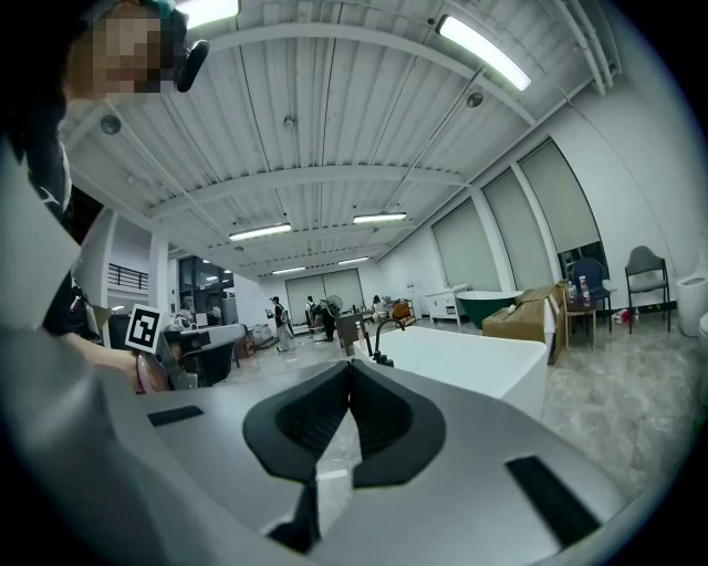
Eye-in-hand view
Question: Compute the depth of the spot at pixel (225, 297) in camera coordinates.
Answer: 5.59 m.

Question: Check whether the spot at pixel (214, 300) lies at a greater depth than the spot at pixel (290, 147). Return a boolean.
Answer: True

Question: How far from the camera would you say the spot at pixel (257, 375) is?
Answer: 2.67 m.

